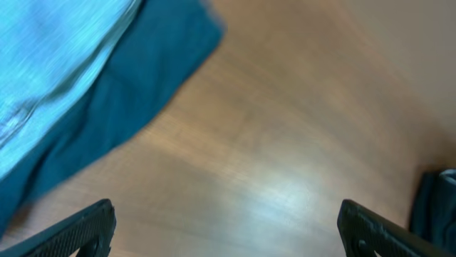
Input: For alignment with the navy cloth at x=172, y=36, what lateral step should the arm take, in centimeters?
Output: left: 6.3 centimetres
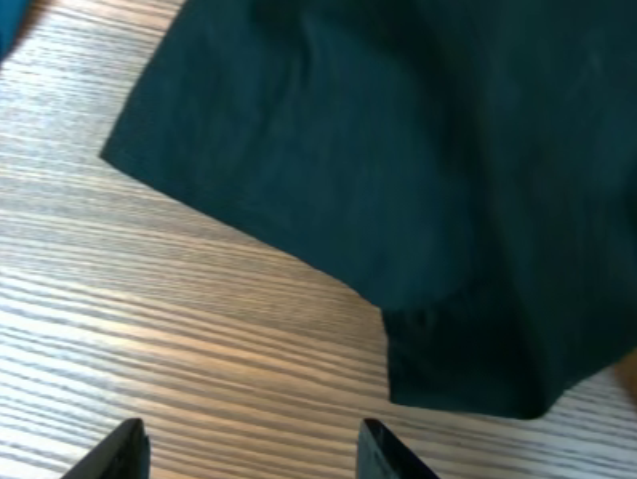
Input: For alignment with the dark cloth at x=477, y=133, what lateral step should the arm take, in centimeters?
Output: right: 10.2 centimetres
